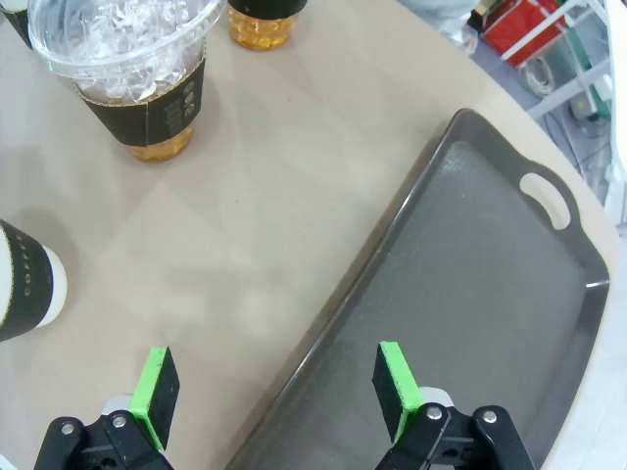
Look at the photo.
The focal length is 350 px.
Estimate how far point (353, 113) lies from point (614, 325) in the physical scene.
roughly 457 mm

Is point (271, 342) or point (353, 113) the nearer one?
point (271, 342)

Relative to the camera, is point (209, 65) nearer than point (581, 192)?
yes

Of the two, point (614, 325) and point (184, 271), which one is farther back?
point (614, 325)

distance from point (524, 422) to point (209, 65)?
roughly 450 mm

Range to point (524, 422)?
roughly 287 mm

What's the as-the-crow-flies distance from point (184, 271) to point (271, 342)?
roughly 78 mm

